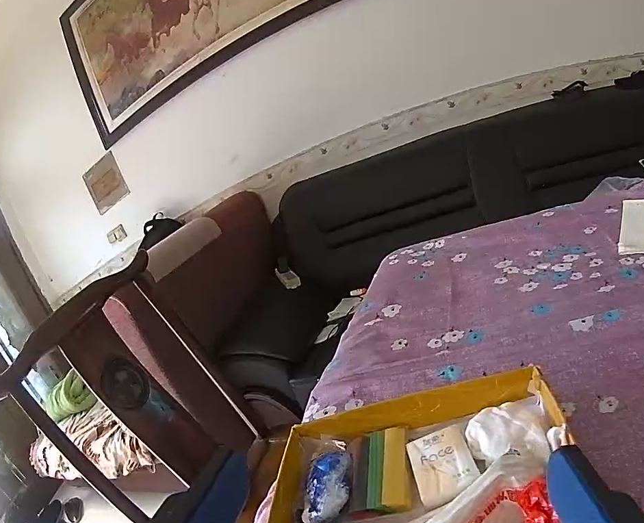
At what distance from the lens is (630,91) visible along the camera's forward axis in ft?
3.975

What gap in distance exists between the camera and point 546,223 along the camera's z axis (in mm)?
645

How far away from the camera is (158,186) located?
219.0 centimetres

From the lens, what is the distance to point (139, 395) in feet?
2.413

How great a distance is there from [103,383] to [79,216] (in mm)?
2169

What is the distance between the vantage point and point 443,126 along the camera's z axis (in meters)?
1.661

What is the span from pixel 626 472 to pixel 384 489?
7.37 inches

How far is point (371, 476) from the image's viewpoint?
0.992 ft

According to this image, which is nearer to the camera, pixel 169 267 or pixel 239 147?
pixel 169 267

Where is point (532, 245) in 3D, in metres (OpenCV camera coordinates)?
(0.324, -0.034, 0.601)

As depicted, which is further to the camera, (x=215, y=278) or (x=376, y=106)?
(x=376, y=106)

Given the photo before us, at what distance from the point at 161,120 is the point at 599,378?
222.2 cm

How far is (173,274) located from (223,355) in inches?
12.76

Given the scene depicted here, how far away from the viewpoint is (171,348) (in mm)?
1256

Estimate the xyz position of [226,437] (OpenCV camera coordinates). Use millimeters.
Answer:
(-334, 564, 1291)

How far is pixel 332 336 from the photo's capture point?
4.633 feet

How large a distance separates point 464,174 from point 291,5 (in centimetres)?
107.5

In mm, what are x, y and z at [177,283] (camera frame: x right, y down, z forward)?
(-490, 58, 1368)

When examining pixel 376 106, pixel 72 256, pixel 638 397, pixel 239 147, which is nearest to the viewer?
pixel 638 397

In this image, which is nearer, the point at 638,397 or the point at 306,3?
the point at 638,397

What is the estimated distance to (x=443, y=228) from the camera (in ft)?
4.927

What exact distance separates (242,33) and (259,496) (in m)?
1.830

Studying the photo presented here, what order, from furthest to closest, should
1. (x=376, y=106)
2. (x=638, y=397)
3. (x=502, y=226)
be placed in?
(x=376, y=106), (x=502, y=226), (x=638, y=397)
